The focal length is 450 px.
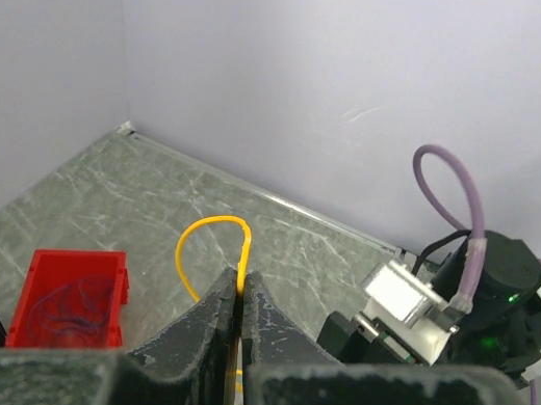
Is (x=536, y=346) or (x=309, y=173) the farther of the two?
(x=309, y=173)

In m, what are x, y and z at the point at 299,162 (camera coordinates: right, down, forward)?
(0.053, -0.074, 0.852)

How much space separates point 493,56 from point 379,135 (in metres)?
0.20

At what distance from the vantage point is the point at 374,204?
0.84 m

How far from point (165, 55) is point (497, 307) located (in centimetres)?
71.1

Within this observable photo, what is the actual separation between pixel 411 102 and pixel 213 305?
2.174 ft

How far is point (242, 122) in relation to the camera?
33.52 inches

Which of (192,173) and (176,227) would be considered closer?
(176,227)

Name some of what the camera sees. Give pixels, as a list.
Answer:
- yellow cable (247, 247)

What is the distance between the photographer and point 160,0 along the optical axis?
2.537ft

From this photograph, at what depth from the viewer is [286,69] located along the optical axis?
29.63 inches

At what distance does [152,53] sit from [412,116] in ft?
1.59

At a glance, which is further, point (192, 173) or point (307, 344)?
point (192, 173)

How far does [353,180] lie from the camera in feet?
2.71

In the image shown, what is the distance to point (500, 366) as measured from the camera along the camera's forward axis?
0.38 meters

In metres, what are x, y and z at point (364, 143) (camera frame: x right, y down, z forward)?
(0.160, -0.099, 0.773)

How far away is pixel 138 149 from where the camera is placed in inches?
35.55

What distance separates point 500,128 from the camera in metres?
0.67
